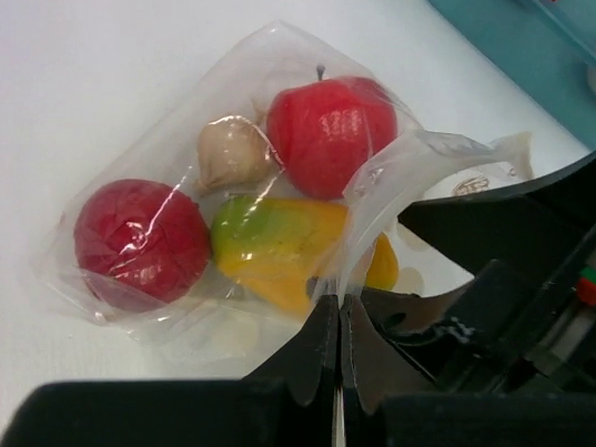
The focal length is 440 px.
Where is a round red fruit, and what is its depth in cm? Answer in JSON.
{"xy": [138, 237], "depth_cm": 19.9}
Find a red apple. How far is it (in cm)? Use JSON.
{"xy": [329, 133], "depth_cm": 23.3}
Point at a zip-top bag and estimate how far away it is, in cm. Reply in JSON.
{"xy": [254, 73], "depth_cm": 30.1}
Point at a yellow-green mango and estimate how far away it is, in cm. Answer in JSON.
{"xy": [275, 245], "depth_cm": 23.2}
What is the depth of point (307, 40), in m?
0.320
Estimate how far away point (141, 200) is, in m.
0.205
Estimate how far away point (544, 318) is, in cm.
10.0
